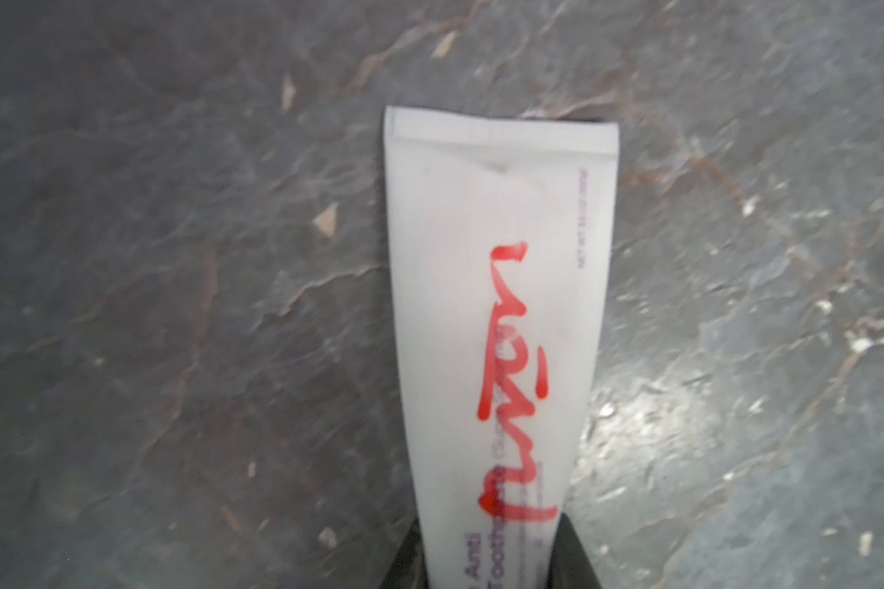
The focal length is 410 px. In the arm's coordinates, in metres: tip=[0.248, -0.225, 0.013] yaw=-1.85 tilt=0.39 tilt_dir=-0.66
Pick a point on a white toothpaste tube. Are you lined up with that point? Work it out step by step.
White toothpaste tube: pixel (500, 193)
Spot straight below the gripper: (484, 549)
Offset right in the picture ≈ 0.003 m
Offset up in the picture ≈ 0.076 m
Picture right, in the arm's axes = (cos(yaw), sin(yaw)) = (cos(-1.85), sin(-1.85)) = (-0.276, -0.961)
Picture up, in the arm's axes = (-sin(yaw), cos(yaw)) = (0.961, -0.276)
Move = offset right × picture right + offset up × picture up = 0.003 × (-0.276, -0.961) + 0.076 × (0.961, -0.276) = (0.072, -0.024) m
New position = tip + move = (0.248, -0.225) + (0.072, -0.024) = (0.320, -0.249) m
Distance to move = √(0.072² + (-0.024)²) = 0.076 m
Lined up (within 0.02 m)? 0.076 ≥ 0.02, so no
